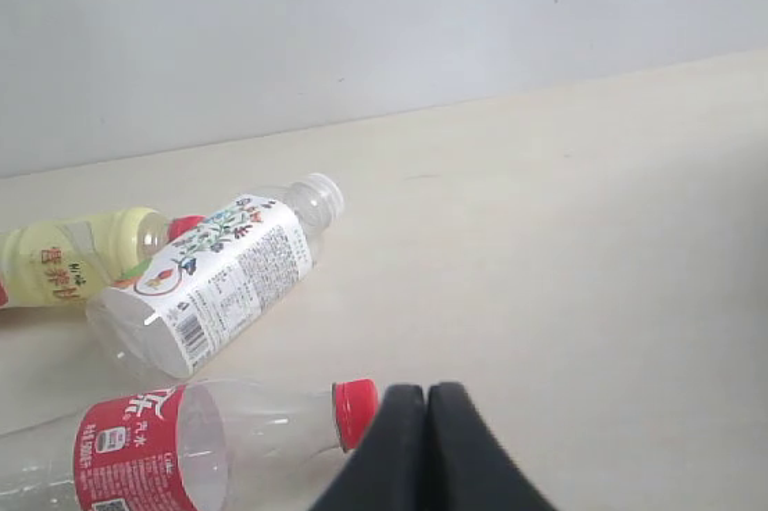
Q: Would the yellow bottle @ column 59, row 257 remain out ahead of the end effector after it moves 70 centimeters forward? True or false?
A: false
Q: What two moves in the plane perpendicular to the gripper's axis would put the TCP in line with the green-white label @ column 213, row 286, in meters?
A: left by 0.113 and down by 0.083
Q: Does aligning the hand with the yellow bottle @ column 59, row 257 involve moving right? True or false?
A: false
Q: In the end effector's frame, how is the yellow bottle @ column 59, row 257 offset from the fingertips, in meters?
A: left by 0.228, down by 0.090 and forward by 0.314
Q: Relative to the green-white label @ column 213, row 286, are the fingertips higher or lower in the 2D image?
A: lower
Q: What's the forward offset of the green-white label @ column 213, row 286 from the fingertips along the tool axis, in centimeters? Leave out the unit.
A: 25.0
